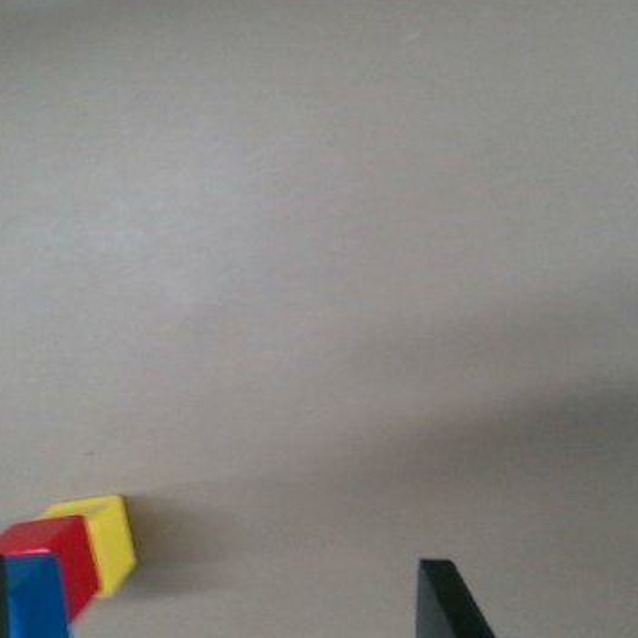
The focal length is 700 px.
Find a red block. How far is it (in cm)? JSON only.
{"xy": [63, 537], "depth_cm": 39.4}
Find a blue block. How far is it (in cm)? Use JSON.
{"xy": [38, 619], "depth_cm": 34.2}
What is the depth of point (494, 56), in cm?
40.3
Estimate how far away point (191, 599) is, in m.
0.469
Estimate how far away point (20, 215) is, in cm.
45.7
